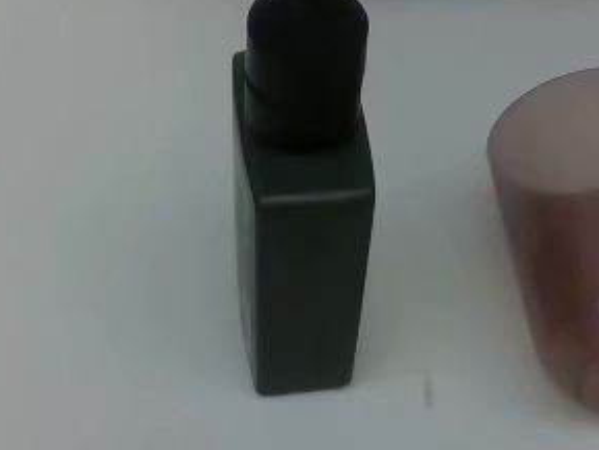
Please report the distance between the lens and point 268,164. 326 mm.
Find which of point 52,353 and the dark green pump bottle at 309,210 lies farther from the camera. Point 52,353.
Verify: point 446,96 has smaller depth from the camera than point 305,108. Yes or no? No.
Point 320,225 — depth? 332 mm.
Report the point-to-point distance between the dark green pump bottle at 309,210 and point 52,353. 139 mm.
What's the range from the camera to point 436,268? 451 mm.
